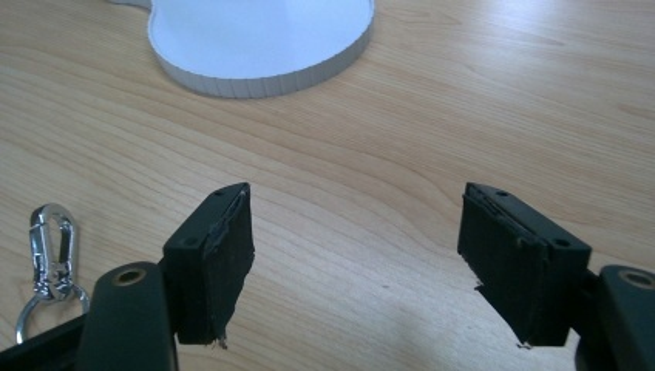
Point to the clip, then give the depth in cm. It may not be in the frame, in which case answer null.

(48, 257), 14.5 cm

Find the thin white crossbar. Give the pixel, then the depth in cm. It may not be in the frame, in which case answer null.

null

